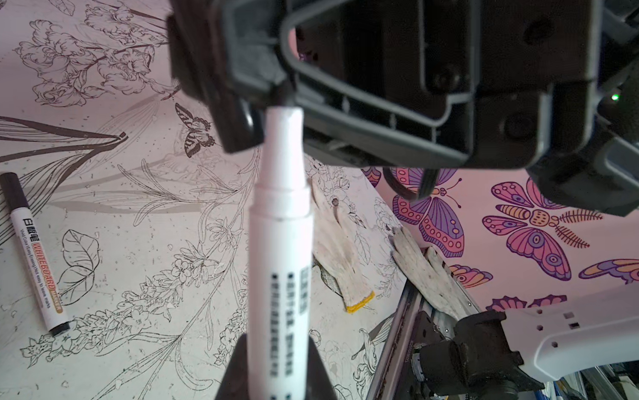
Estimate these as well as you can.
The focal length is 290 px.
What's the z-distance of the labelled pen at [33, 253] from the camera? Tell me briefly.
The labelled pen at [33, 253] lies at roughly 0.200m from the camera.
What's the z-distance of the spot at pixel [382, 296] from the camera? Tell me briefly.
The spot at pixel [382, 296] lies at roughly 0.524m from the camera.
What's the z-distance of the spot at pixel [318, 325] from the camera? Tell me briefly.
The spot at pixel [318, 325] lies at roughly 0.395m from the camera.
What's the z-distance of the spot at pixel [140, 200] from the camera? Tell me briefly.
The spot at pixel [140, 200] lies at roughly 0.294m from the camera.
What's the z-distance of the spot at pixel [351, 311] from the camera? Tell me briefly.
The spot at pixel [351, 311] lies at roughly 0.441m from the camera.
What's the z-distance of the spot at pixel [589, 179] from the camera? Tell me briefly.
The spot at pixel [589, 179] lies at roughly 0.171m from the camera.
